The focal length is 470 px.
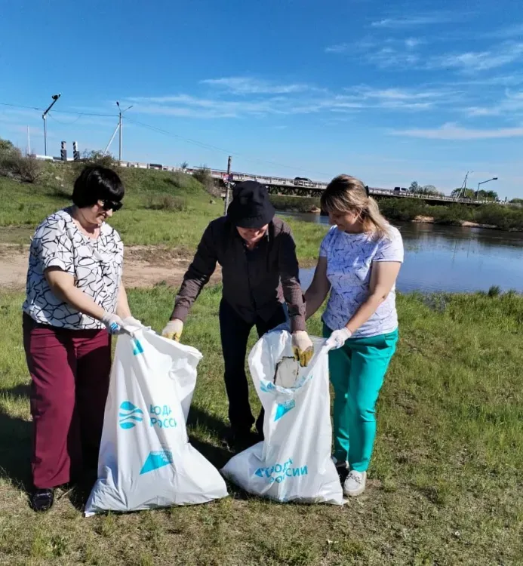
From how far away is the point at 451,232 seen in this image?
37844 mm

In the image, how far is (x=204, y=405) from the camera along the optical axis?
3.38 metres

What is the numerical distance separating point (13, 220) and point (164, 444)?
18.3 metres

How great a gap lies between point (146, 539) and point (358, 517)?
3.23ft

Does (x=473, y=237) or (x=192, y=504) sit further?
(x=473, y=237)

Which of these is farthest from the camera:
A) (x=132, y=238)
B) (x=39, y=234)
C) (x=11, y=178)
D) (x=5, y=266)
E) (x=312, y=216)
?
(x=312, y=216)

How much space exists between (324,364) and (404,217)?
53160mm

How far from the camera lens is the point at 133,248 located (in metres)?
13.5

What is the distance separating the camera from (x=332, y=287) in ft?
8.07

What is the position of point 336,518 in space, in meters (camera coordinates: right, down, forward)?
(0.36, 1.11, 2.23)

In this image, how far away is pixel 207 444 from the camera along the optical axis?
289cm

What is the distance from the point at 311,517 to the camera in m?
2.21

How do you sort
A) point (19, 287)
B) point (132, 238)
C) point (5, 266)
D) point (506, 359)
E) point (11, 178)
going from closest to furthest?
point (506, 359)
point (19, 287)
point (5, 266)
point (132, 238)
point (11, 178)

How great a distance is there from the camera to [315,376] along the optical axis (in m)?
2.21

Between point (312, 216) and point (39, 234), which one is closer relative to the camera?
point (39, 234)

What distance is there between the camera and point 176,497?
7.13 ft

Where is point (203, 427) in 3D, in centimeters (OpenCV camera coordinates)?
(-37, 93, 303)

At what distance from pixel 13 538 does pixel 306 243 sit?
16.6 metres

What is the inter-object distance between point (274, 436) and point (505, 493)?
1303 millimetres

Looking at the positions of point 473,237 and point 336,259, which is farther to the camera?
point 473,237

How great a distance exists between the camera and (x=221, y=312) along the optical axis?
2.73 meters

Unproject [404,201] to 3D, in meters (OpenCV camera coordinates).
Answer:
(16.55, -9.37, 54.25)

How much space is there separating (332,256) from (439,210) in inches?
2110
